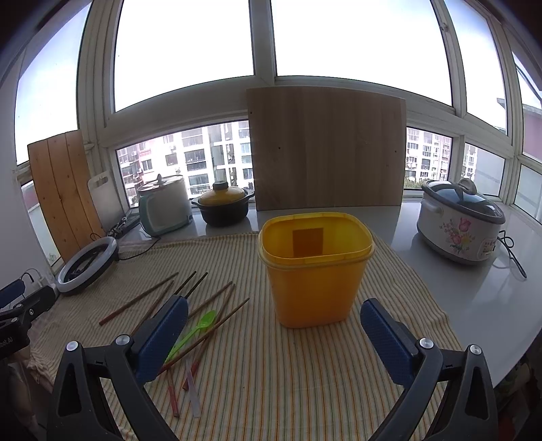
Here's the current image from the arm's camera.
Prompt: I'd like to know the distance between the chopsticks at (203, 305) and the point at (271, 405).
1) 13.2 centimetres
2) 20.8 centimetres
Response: 2

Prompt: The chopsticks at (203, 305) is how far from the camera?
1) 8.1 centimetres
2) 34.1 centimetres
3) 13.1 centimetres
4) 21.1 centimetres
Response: 2

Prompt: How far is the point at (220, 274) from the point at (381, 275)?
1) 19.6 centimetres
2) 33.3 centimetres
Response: 2

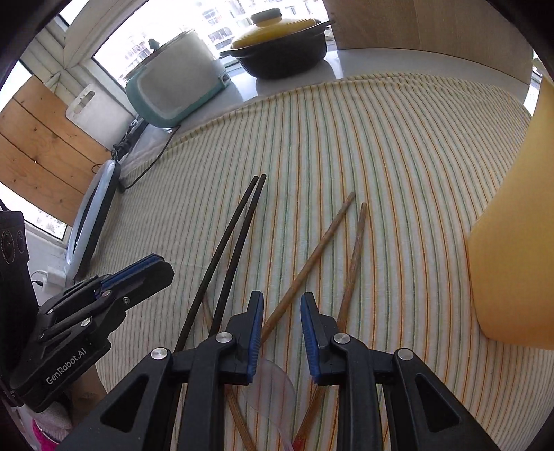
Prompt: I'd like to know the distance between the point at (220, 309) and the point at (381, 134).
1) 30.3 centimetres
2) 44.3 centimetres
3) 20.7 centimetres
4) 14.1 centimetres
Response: 3

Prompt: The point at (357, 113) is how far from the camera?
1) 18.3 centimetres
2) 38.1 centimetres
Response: 1

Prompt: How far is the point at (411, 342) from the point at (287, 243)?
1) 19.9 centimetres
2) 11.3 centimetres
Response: 2

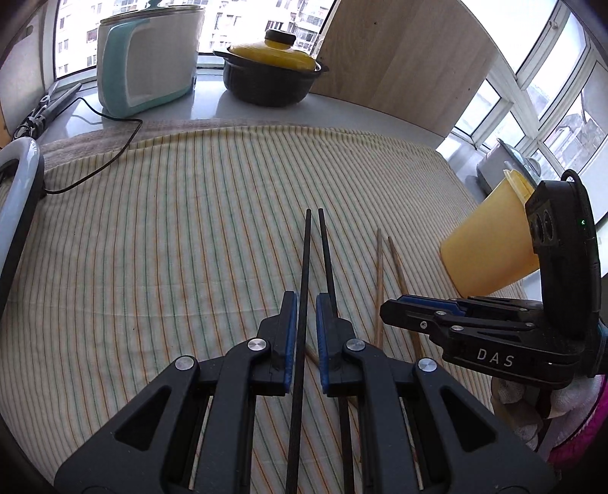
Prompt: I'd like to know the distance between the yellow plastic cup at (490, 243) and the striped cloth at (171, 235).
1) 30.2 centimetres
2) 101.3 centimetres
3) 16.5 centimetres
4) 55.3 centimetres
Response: 1

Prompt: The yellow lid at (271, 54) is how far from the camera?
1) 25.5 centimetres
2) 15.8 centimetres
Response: 1

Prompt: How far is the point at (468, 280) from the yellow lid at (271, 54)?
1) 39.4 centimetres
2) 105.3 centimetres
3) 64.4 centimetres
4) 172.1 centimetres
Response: 1

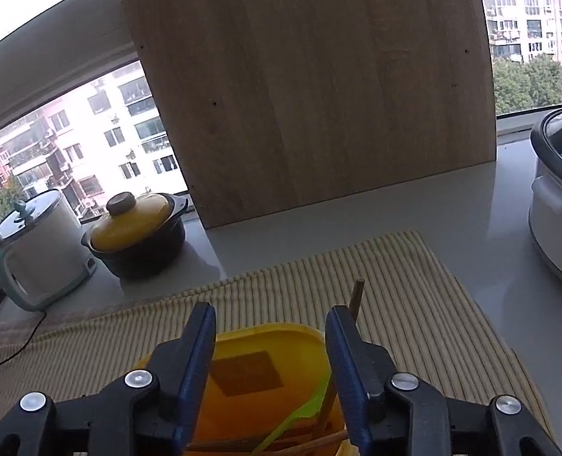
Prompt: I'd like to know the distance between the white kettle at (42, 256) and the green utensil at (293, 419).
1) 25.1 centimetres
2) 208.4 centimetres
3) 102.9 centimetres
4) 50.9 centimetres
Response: 4

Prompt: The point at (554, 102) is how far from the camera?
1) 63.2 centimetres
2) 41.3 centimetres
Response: 1

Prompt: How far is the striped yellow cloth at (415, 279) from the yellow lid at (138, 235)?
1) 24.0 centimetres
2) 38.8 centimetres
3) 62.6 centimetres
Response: 2

